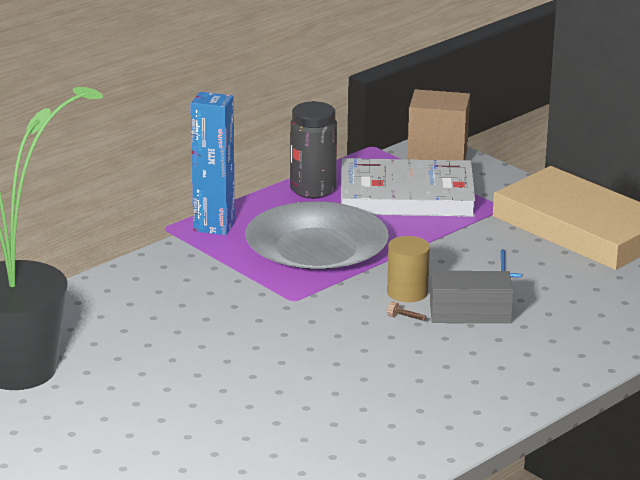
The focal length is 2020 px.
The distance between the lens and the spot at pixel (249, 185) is 4.47 m.
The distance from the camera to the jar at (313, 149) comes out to 2.73 m.
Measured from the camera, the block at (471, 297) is 2.47 m away.
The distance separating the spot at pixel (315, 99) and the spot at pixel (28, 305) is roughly 2.65 m.
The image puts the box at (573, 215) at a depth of 2.66 m.
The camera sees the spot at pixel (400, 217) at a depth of 2.73 m.
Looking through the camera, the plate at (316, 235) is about 2.67 m away.
